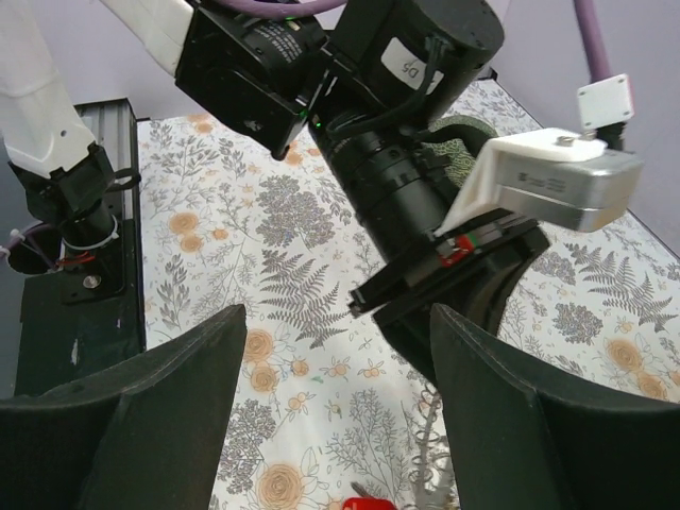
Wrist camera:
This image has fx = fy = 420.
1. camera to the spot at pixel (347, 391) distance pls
About 436 mm
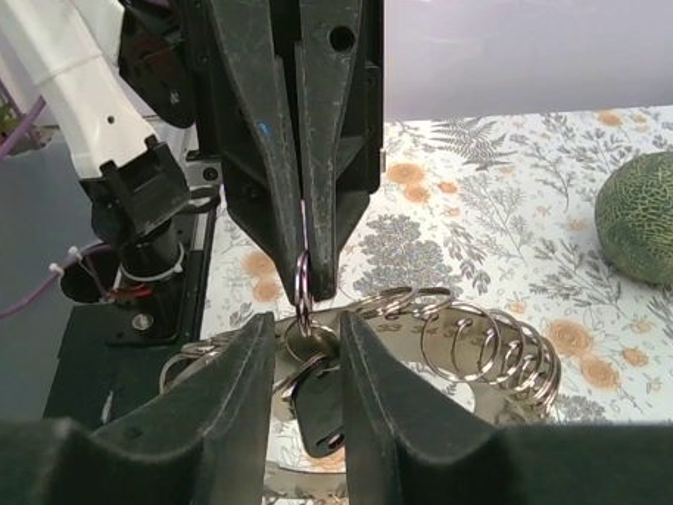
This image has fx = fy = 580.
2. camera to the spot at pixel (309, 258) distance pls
About 157 mm
